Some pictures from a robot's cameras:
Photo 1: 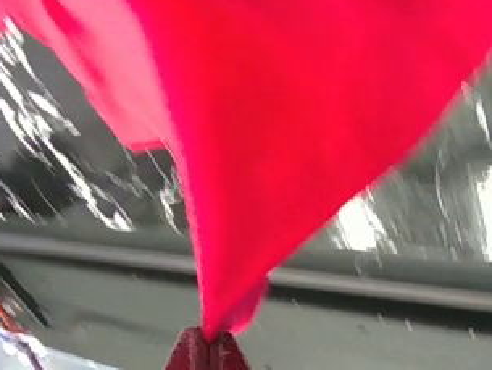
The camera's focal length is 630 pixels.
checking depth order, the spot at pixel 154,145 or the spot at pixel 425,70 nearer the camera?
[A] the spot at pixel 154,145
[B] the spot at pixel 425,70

B

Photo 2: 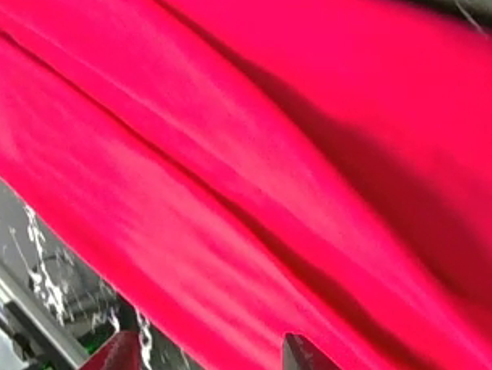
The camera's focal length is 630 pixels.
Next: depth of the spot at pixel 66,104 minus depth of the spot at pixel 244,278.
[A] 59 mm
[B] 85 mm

A

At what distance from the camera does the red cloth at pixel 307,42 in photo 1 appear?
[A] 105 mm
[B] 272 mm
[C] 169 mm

C

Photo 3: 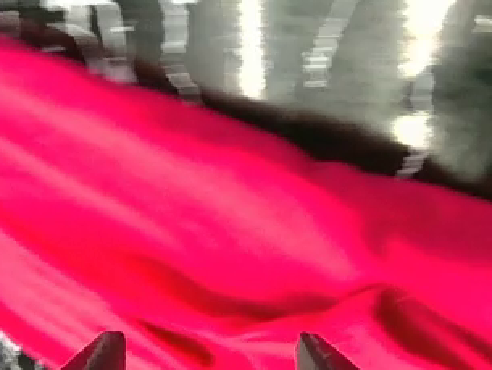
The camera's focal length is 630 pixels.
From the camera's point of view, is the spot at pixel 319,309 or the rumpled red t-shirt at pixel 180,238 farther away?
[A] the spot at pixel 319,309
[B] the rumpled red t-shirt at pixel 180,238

B

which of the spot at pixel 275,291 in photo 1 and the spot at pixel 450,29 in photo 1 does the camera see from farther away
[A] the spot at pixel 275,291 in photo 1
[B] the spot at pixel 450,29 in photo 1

A

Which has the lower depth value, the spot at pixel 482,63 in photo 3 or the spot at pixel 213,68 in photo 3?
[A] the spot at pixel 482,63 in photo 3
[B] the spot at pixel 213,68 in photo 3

A

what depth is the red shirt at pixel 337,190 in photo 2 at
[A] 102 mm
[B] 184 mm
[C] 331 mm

B

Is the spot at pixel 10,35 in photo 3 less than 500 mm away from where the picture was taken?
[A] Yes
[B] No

A

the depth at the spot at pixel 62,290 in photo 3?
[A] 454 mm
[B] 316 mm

B

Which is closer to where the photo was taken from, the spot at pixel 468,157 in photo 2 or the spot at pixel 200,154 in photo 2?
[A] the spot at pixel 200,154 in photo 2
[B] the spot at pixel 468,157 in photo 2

B

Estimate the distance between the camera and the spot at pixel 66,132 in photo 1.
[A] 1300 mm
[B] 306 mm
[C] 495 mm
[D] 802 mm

B

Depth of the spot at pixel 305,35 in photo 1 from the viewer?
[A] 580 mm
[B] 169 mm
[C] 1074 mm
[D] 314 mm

B

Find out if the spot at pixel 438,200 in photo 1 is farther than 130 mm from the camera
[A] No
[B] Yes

B

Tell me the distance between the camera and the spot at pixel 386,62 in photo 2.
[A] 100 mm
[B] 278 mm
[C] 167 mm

C

